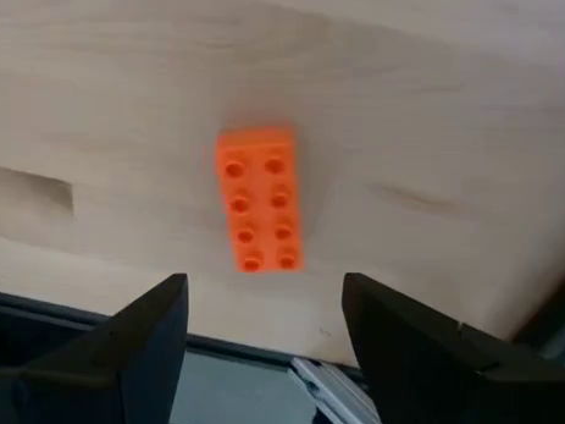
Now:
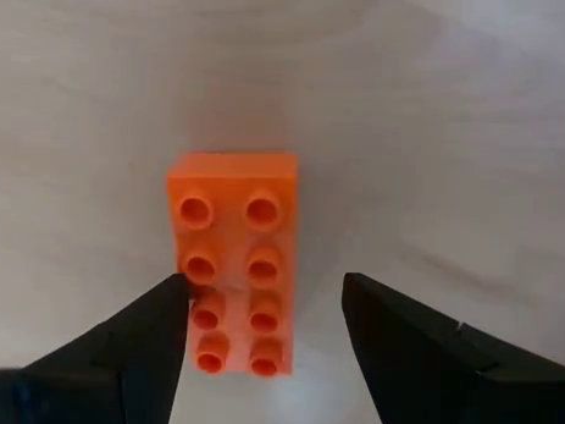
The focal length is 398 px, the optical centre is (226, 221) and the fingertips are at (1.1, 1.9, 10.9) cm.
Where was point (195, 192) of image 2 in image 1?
[233, 159]
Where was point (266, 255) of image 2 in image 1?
[280, 193]
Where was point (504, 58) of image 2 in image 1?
[429, 50]
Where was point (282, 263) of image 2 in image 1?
[291, 197]
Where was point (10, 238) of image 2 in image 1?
[114, 200]
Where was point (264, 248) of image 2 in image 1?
[278, 189]
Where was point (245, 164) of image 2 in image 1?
[259, 137]
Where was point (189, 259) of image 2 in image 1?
[233, 201]
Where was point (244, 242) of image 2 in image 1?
[266, 186]
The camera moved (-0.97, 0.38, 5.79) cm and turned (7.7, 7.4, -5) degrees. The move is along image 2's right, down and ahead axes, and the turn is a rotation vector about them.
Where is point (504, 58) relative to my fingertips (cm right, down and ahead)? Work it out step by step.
Same point in image 1: (429, 50)
Lens distortion: small
With the camera's turn undone = (429, 50) rotated by (-7.7, -7.4, 5) degrees = (371, 132)
Shift in x = 371 - 504 = -133 px
Pixels from centre = 371 - 226 = 145 px
Depth = (focal length * move right - pixels from centre * move ahead) / shift = (398 * (-0.97) - 145 * 5.79) / (-133) = (-386.06 - 839.55) / (-133) = -1225.61 / (-133) = 9.2 cm
Right of the camera = (x - centre x) * depth / focal length = (504 - 226) * 9.2 / 398 = 6.4 cm
Down from the camera = (y - centre y) * depth / focal length = (58 - 221) * 9.2 / 398 = -3.8 cm
Offset = (right, down, depth) - fingertips = (6.4, -3.8, 9.2) - (1.1, 1.9, 10.9) = (5.3, -5.7, -1.7) cm
Is that point where the fingertips would close? no
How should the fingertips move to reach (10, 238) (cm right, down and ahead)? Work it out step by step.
Same point in image 1: (114, 200)
Lens distortion: small
With the camera's turn undone = (114, 200) rotated by (-7.7, -7.4, 5) degrees = (56, 241)
Shift in x = 56 - 10 = 46 px
Pixels from centre = 56 - 226 = -170 px
Depth = (focal length * move right - pixels from centre * move ahead) / shift = (398 * (-0.97) - (-170) * 5.79) / 46 = (-386.06 - (-984.3)) / 46 = 598.24 / 46 = 13.0 cm
Right of the camera = (x - centre x) * depth / focal length = (10 - 226) * 13.0 / 398 = -7.1 cm
Down from the camera = (y - centre y) * depth / focal length = (238 - 221) * 13.0 / 398 = 0.6 cm
Offset = (right, down, depth) - fingertips = (-7.1, 0.6, 13.0) - (1.1, 1.9, 10.9) = (-8.2, -1.3, 2.1) cm
Is that point where the fingertips would close? no
